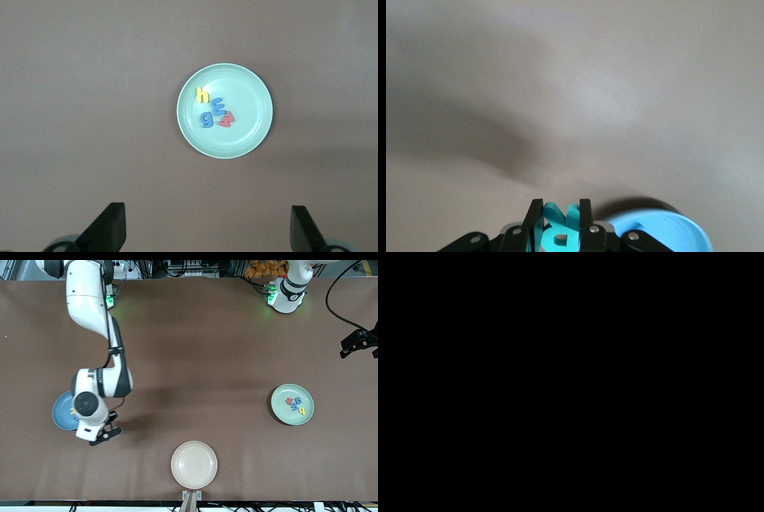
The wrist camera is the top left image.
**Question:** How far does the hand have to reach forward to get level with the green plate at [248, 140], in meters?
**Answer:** 0.437 m

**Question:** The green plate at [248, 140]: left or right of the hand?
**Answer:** right

